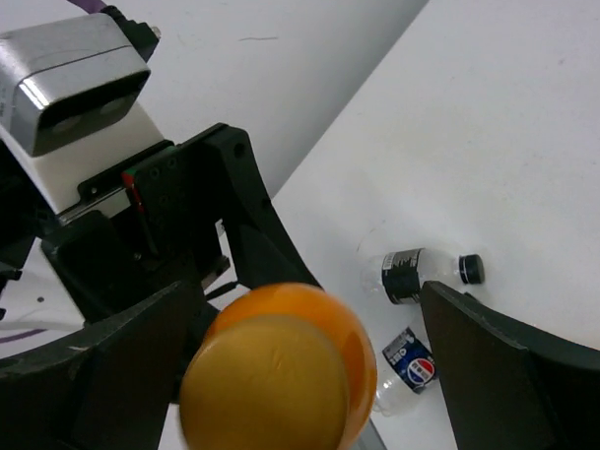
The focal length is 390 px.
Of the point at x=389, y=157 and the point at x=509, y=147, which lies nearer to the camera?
the point at x=509, y=147
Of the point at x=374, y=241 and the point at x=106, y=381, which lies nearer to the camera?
the point at x=106, y=381
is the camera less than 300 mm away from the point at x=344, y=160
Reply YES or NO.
NO
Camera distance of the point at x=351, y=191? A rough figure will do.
roughly 624 mm
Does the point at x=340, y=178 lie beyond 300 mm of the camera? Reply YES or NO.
YES
